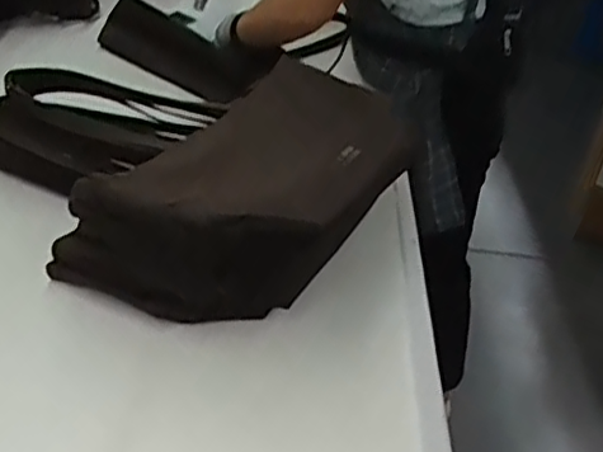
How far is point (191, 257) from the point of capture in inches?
26.40

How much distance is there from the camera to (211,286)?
2.258 feet

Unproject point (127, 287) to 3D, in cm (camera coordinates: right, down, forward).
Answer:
(-16.5, 5.8, 73.3)

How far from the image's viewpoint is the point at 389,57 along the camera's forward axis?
1178 millimetres

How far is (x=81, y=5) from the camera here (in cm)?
133.7

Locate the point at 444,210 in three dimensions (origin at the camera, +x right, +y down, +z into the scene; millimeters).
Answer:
(232, -26, 1240)

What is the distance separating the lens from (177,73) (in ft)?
3.817

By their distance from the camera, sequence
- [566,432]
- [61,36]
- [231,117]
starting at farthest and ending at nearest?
1. [566,432]
2. [61,36]
3. [231,117]

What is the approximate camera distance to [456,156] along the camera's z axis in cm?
125.8

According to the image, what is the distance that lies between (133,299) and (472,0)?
65.4cm

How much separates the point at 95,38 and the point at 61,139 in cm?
49.2

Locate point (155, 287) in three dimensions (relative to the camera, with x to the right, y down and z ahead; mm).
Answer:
(-135, 57, 715)

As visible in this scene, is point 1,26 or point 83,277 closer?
point 83,277

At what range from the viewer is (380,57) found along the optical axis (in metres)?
1.194

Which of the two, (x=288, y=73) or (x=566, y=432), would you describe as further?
(x=566, y=432)

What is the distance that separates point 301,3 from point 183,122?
267 mm

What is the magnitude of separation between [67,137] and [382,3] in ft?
1.634

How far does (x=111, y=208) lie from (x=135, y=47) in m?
0.586

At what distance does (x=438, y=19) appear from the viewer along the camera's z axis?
1.101 metres

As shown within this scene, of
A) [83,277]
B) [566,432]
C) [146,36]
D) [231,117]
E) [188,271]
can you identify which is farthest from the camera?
[566,432]

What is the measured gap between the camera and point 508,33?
1.113 meters

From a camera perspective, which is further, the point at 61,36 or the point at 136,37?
the point at 61,36

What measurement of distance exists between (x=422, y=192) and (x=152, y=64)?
469mm
